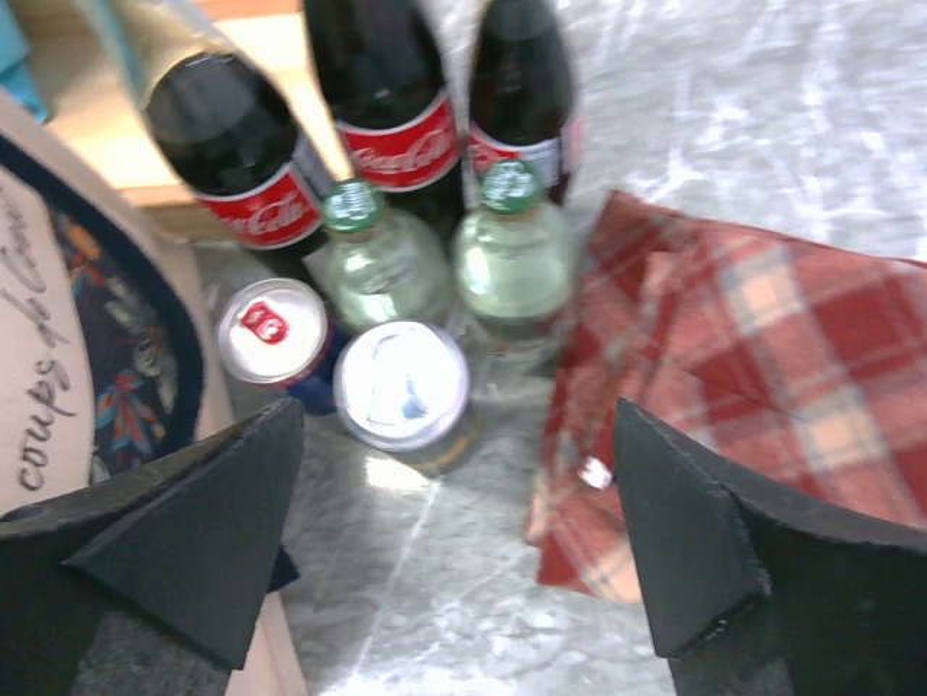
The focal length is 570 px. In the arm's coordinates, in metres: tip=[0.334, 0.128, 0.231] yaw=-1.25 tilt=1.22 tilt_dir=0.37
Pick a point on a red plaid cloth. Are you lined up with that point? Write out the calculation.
Red plaid cloth: at (774, 347)
Going straight down, the gripper lands at: (512, 494)
Offset right in the image ≈ 0.159 m
Offset up in the image ≈ 0.081 m
Image right, in the arm's axes = (cos(yaw), sin(yaw)) = (cos(-1.25), sin(-1.25)) = (0.315, -0.949)
Image up, in the arm's axes = (-sin(yaw), cos(yaw)) = (0.949, 0.315)
Move = offset right × image right + offset up × image up = 0.159 × (0.315, -0.949) + 0.081 × (0.949, 0.315) = (0.127, -0.125) m
Target = tip + move = (0.334, 0.128) + (0.127, -0.125) = (0.461, 0.003) m
Length of the move = √(0.127² + (-0.125)²) = 0.178 m
Lined up (within 0.02 m)? 0.178 ≥ 0.02, so no
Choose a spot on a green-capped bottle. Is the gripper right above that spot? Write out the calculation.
Green-capped bottle: at (387, 274)
Going straight down, the gripper lands at: (512, 494)
Offset right in the image ≈ -0.049 m
Offset up in the image ≈ 0.090 m
Image right, in the arm's axes = (cos(yaw), sin(yaw)) = (cos(-1.25), sin(-1.25)) = (0.315, -0.949)
Image up, in the arm's axes = (-sin(yaw), cos(yaw)) = (0.949, 0.315)
Move = offset right × image right + offset up × image up = -0.049 × (0.315, -0.949) + 0.090 × (0.949, 0.315) = (0.070, 0.075) m
Target = tip + move = (0.334, 0.128) + (0.070, 0.075) = (0.404, 0.203) m
Length of the move = √(0.070² + 0.075²) = 0.103 m
Lined up (within 0.02 m)? 0.103 ≥ 0.02, so no
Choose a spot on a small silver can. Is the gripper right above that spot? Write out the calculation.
Small silver can: at (400, 373)
Going straight down, the gripper lands at: (512, 494)
Offset right in the image ≈ -0.035 m
Offset up in the image ≈ 0.035 m
Image right, in the arm's axes = (cos(yaw), sin(yaw)) = (cos(-1.25), sin(-1.25)) = (0.315, -0.949)
Image up, in the arm's axes = (-sin(yaw), cos(yaw)) = (0.949, 0.315)
Move = offset right × image right + offset up × image up = -0.035 × (0.315, -0.949) + 0.035 × (0.949, 0.315) = (0.022, 0.044) m
Target = tip + move = (0.334, 0.128) + (0.022, 0.044) = (0.356, 0.172) m
Length of the move = √(0.022² + 0.044²) = 0.049 m
Lined up (within 0.02 m)? 0.049 ≥ 0.02, so no
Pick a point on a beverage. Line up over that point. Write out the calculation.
Beverage: at (523, 97)
Going straight down, the gripper lands at: (512, 494)
Offset right in the image ≈ 0.019 m
Offset up in the image ≈ 0.152 m
Image right, in the arm's axes = (cos(yaw), sin(yaw)) = (cos(-1.25), sin(-1.25)) = (0.315, -0.949)
Image up, in the arm's axes = (-sin(yaw), cos(yaw)) = (0.949, 0.315)
Move = offset right × image right + offset up × image up = 0.019 × (0.315, -0.949) + 0.152 × (0.949, 0.315) = (0.150, 0.030) m
Target = tip + move = (0.334, 0.128) + (0.150, 0.030) = (0.484, 0.158) m
Length of the move = √(0.150² + 0.030²) = 0.153 m
Lined up before moving (within 0.02 m)? 0.153 ≥ 0.02, so no
